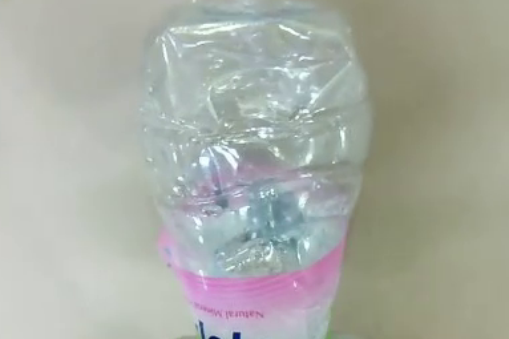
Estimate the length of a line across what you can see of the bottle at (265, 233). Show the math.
Actual span ≈ 3.8 cm
Opposite edges: (162, 233), (344, 233)
Span in pixels = 344 - 162 = 182 px
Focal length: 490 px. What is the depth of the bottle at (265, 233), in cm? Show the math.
Depth = focal length * actual span / span in pixels = 490 * 3.8 / 182 = 10.2 cm
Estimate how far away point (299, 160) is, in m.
0.10
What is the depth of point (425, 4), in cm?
12.3
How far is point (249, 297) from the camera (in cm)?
9.6
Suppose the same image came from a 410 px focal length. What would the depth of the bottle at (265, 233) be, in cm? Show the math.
Depth = focal length * actual span / span in pixels = 410 * 3.8 / 182 = 8.6 cm
